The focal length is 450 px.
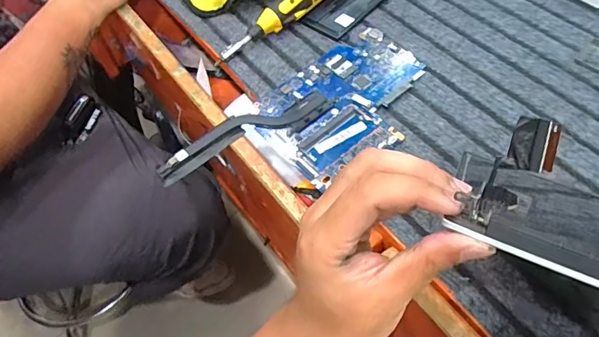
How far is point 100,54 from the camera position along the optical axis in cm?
80.1

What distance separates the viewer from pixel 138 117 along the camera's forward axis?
1.23 metres

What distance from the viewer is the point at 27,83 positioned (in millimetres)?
529

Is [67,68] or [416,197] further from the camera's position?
[67,68]

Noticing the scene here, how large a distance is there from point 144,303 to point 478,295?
3.223 feet

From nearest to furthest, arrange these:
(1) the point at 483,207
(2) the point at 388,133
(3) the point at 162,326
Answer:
(1) the point at 483,207 → (2) the point at 388,133 → (3) the point at 162,326

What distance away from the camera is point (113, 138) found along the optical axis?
692mm

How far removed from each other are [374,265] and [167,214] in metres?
0.45

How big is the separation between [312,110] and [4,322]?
1109mm

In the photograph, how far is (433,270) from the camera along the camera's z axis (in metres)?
0.22

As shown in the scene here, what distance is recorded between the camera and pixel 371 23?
52.1 cm

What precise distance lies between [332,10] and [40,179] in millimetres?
458

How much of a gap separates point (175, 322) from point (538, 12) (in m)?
1.03

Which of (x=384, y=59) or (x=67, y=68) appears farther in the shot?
(x=67, y=68)

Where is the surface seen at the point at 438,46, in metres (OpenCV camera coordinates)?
(0.158, -0.138, 0.489)

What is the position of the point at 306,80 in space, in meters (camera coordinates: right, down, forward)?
(0.009, -0.095, 0.479)

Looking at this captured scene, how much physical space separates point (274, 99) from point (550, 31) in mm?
325

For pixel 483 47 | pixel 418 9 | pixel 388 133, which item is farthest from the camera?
pixel 418 9

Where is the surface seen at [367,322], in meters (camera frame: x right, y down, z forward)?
(0.037, 0.080, 0.241)

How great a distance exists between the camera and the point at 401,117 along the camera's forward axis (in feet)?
1.45

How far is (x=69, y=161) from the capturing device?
654 mm

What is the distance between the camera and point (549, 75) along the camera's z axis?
17.70 inches

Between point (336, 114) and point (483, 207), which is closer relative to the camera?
point (483, 207)
